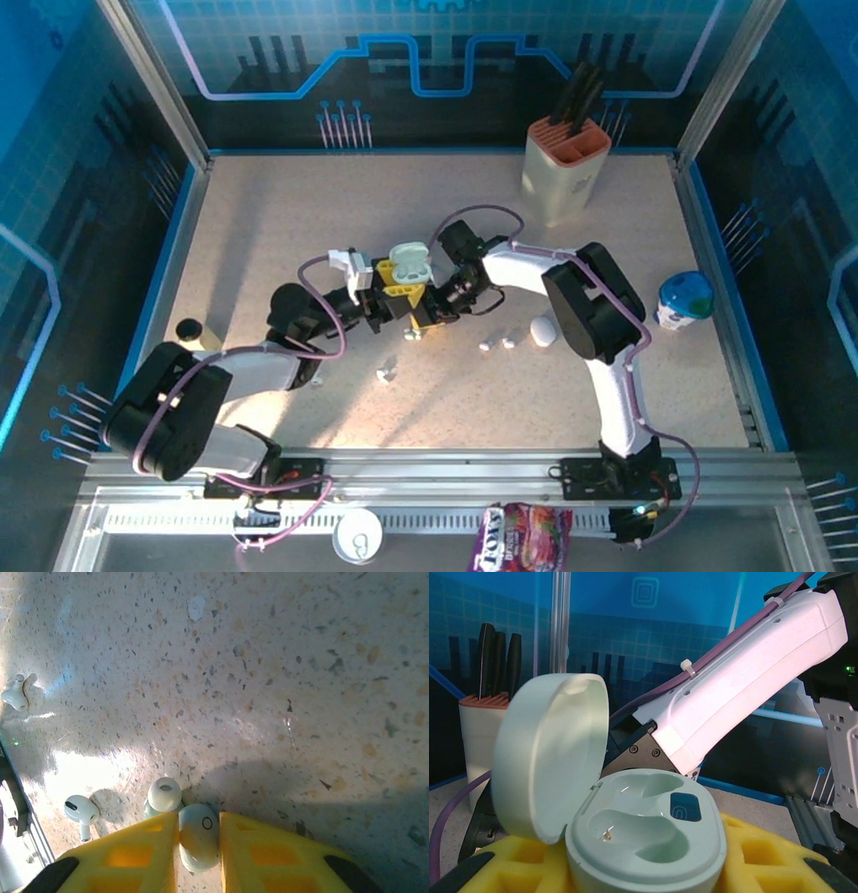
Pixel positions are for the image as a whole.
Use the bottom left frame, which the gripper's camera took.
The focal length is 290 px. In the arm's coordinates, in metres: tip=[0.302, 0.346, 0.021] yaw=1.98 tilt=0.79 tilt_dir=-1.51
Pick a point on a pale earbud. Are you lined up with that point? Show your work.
Pale earbud: pixel (165, 794)
Going straight down, the gripper lands at: (199, 826)
Error right in the picture ~ -0.018 m
Error up in the picture ~ 0.004 m
Picture right, in the arm's axes = (cos(yaw), sin(yaw)) = (cos(1.98), sin(1.98)) = (-0.398, 0.917)
Picture up, in the arm's axes = (-sin(yaw), cos(yaw)) = (-0.917, -0.398)
Move = error right * picture right + error up * picture up = -0.018 * (-0.398, 0.917) + 0.004 * (-0.917, -0.398) = (0.003, -0.018) m
Goal = tip + move = (0.302, 0.346) + (0.003, -0.018) = (0.305, 0.328) m
Length of the move = sqrt(0.003**2 + (-0.018)**2) = 0.018 m
Lined up (within 0.02 m)? 0.018 < 0.02, so yes
